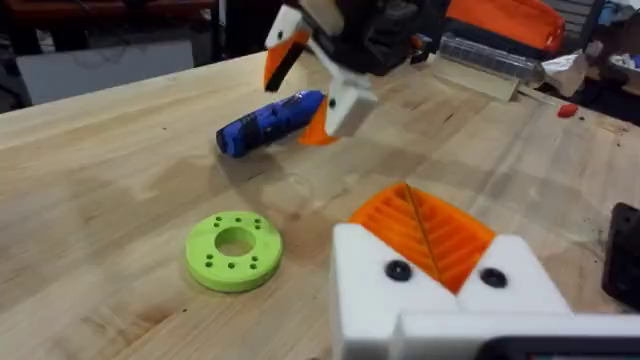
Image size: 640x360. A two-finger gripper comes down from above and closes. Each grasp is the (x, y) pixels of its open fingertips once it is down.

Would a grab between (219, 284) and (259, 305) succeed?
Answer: No

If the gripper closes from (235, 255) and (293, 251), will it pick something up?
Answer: Yes

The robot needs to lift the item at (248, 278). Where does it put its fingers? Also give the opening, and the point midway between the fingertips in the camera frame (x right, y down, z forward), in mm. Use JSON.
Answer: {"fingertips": [[235, 253], [290, 251]], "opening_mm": 53, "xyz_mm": [-52, 68, 355]}

